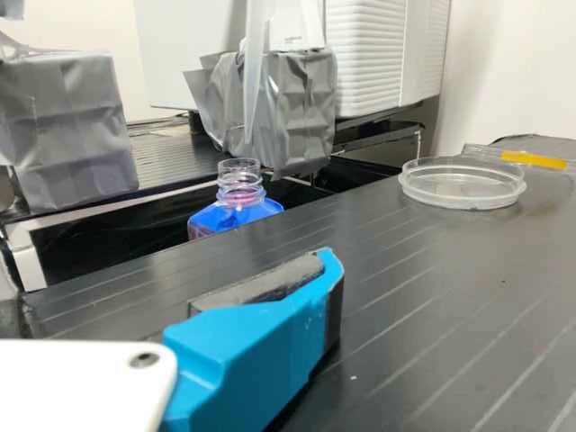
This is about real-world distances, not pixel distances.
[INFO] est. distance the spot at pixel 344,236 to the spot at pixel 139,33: 54.7 cm
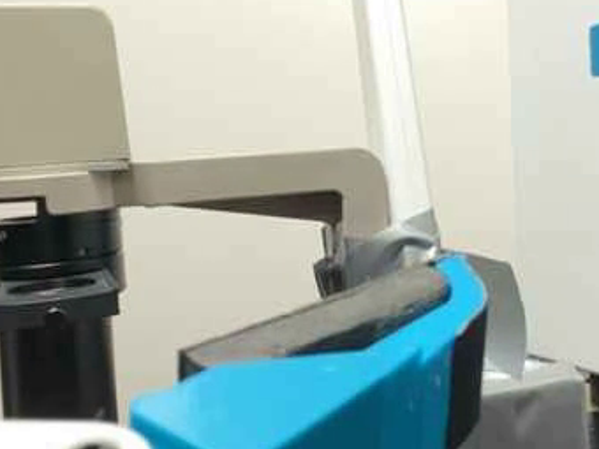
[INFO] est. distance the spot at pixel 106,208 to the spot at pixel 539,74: 47.7 cm
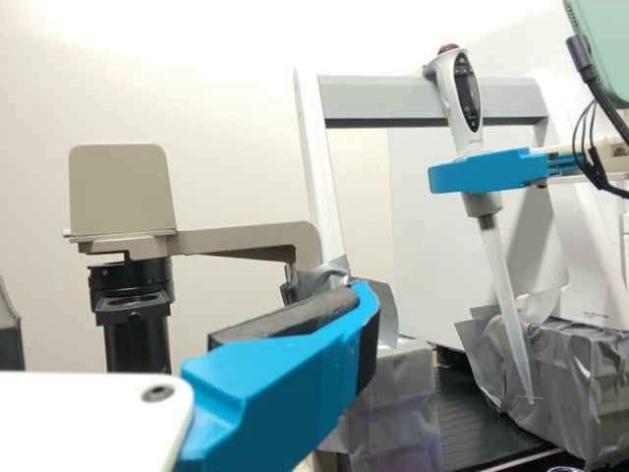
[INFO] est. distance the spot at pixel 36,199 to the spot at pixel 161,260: 76.6 cm
